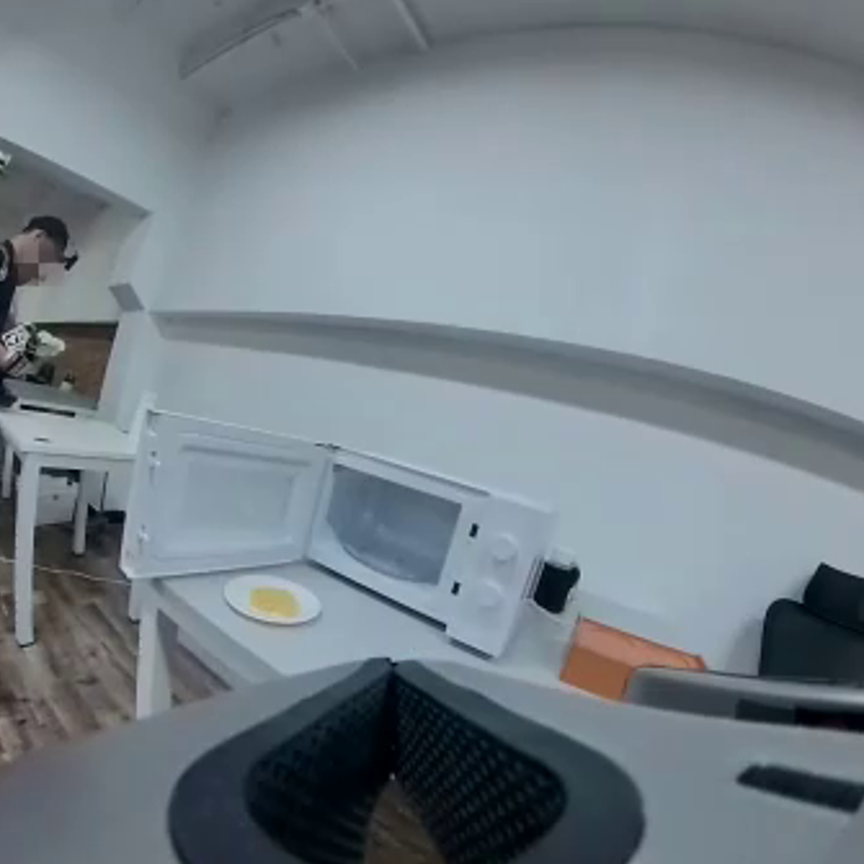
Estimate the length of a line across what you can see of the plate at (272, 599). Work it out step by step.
Physical size ~ 15.4 cm
Edge pixels: (225, 600), (321, 600)
Apparent size = 321 - 225 = 96 px
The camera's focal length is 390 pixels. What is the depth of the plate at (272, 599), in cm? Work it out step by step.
Distance from the camera = focal length * physical size / apparent size = 390 * 15.4 / 96 = 62.6 cm
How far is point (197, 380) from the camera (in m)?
2.177
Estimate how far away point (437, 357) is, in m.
1.479
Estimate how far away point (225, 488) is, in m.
0.606
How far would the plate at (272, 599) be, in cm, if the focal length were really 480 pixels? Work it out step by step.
Distance from the camera = focal length * physical size / apparent size = 480 * 15.4 / 96 = 77.0 cm
